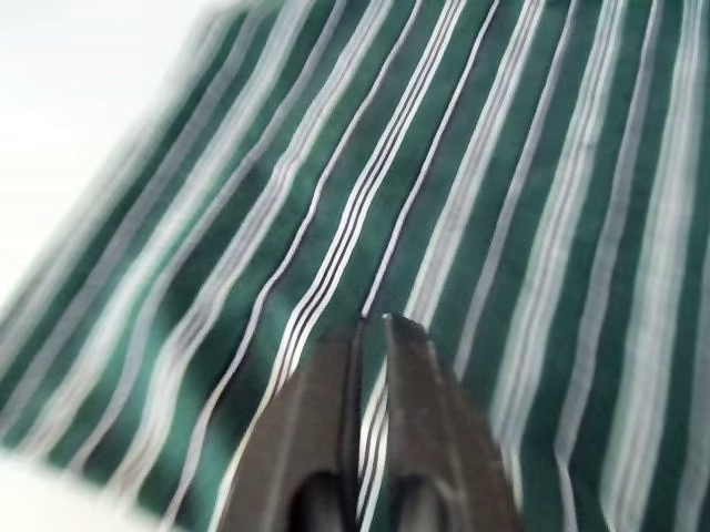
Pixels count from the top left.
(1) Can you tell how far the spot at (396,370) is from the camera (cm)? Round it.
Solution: 6 centimeters.
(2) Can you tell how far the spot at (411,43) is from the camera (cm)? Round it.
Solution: 18 centimeters.
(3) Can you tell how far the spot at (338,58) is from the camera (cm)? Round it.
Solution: 18 centimeters.
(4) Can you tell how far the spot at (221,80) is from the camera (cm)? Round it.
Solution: 18 centimeters.
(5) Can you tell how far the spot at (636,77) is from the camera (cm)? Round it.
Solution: 16 centimeters.
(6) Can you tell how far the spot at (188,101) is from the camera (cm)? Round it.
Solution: 18 centimeters.
